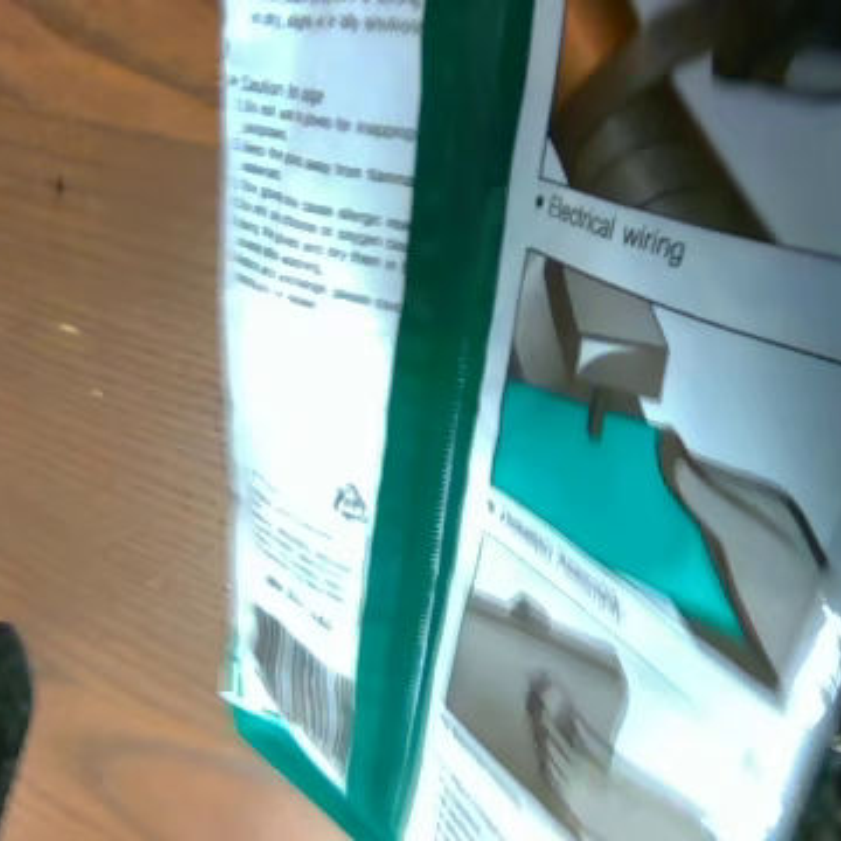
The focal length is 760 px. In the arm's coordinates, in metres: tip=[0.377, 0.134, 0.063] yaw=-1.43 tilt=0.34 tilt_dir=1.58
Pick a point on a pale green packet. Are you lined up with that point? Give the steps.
Pale green packet: pixel (592, 452)
Spot straight below the gripper: (492, 502)
Offset right in the picture ≈ 0.017 m
Offset up in the picture ≈ 0.014 m
Picture right, in the arm's axes = (cos(yaw), sin(yaw)) = (cos(-1.43), sin(-1.43)) = (0.140, -0.990)
Picture up, in the arm's axes = (-sin(yaw), cos(yaw)) = (0.990, 0.140)
Move = offset right × picture right + offset up × picture up = 0.017 × (0.140, -0.990) + 0.014 × (0.990, 0.140) = (0.016, -0.015) m
New position = tip + move = (0.377, 0.134) + (0.016, -0.015) = (0.393, 0.119) m
Distance to move = √(0.016² + (-0.015)²) = 0.022 m
Lined up (within 0.02 m)? 0.022 ≥ 0.02, so no
